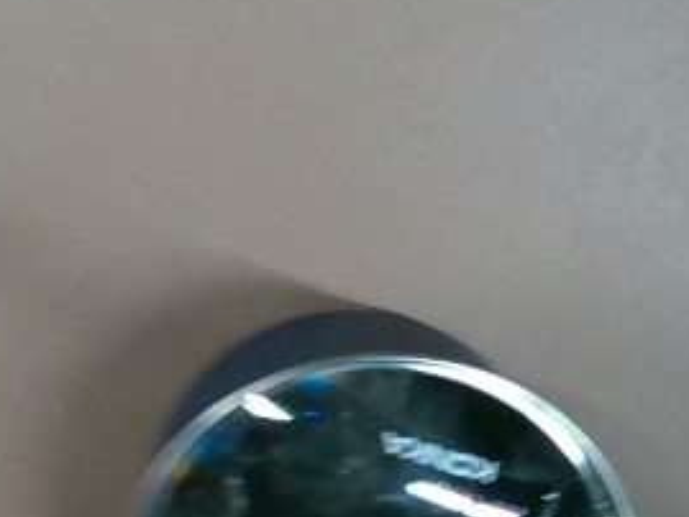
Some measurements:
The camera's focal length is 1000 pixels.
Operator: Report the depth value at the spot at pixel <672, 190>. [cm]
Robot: 41.0
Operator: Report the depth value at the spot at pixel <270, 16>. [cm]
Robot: 37.6
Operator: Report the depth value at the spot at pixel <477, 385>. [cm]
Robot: 33.2
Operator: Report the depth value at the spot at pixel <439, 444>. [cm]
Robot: 37.8
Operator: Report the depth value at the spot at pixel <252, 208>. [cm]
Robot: 38.9
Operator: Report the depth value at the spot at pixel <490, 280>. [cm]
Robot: 40.8
